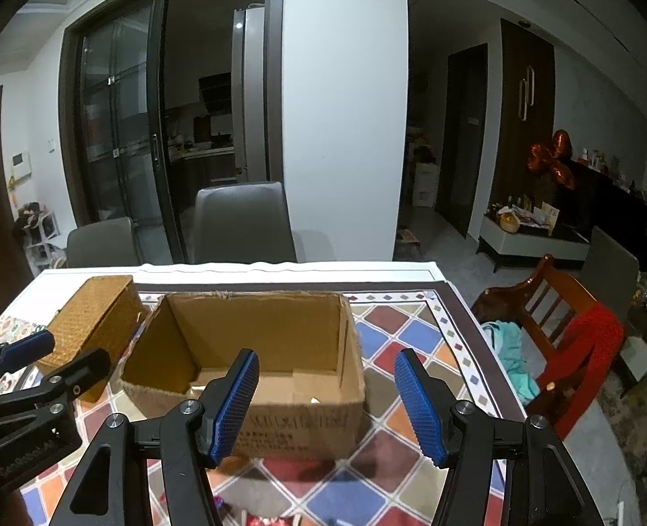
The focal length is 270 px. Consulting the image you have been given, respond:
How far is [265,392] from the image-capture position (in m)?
0.347

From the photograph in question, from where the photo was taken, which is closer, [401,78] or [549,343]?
[549,343]

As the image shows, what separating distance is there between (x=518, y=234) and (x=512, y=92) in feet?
4.052

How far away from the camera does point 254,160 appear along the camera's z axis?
1445 mm

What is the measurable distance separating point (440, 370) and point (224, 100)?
145.94 inches

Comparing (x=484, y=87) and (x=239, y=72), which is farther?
(x=484, y=87)

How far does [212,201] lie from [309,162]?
20.30 inches

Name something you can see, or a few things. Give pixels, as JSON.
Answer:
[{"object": "dark red packet", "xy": [270, 525]}]

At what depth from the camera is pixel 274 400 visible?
0.335 metres

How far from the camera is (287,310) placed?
32.1cm

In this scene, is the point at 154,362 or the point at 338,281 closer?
the point at 154,362

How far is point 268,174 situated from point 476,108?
7.648 feet

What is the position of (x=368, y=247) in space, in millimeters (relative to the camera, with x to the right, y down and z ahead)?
(251, -89, 1512)

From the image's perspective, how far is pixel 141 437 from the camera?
5.8cm

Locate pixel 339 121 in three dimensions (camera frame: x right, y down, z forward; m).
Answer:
(0.074, -0.671, 1.169)

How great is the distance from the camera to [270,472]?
249mm

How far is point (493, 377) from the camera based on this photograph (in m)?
0.355

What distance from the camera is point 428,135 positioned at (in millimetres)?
3284
